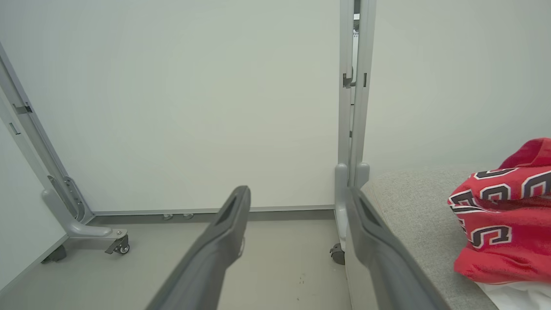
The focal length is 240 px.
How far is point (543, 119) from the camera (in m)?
0.648
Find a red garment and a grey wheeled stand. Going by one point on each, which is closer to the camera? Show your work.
Red garment: pixel (525, 206), depth ≈ 22.9 cm
Grey wheeled stand: pixel (81, 232), depth ≈ 78.2 cm
Depths: 22.9 < 78.2
Closer to the camera: red garment
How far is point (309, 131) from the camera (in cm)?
71.0
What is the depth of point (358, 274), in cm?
40.4
